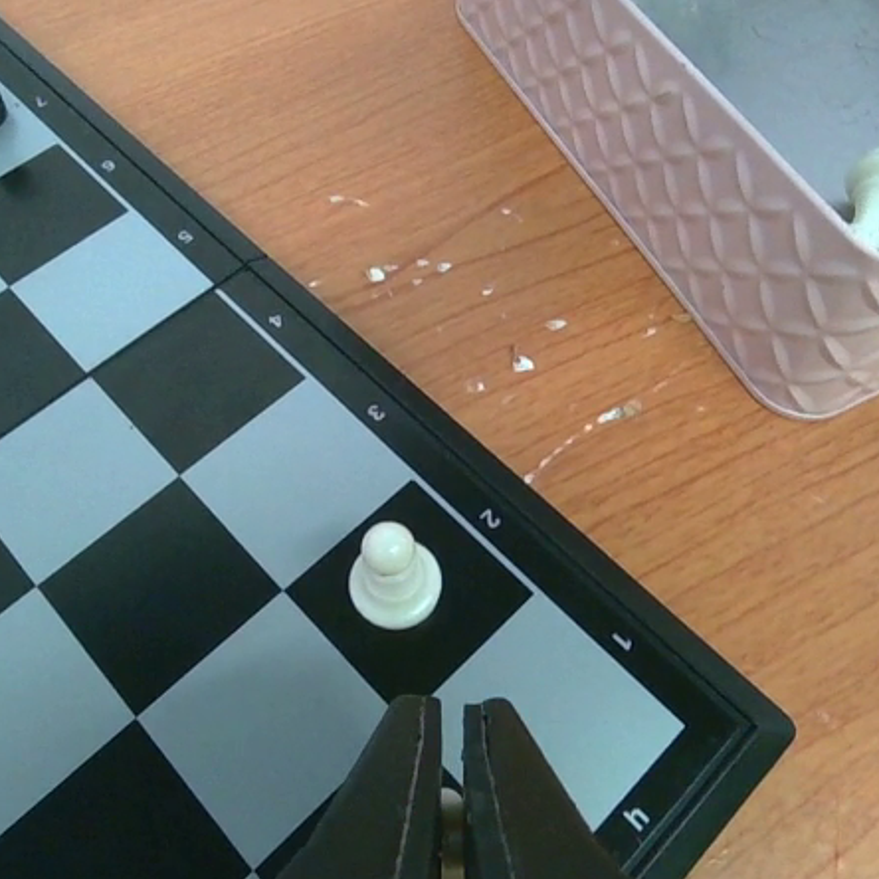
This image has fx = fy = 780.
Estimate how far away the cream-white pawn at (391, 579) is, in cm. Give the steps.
Actual size ~ 1.6 cm
Edge pixels: (359, 612), (425, 546)
Apparent size = sqrt((425 - 359)**2 + (612 - 546)**2) = 93 px
Depth = focal length * actual size / apparent size = 780 * 1.6 / 93 = 13.4 cm
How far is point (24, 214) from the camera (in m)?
0.178
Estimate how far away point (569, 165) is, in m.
0.204
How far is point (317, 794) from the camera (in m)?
0.122
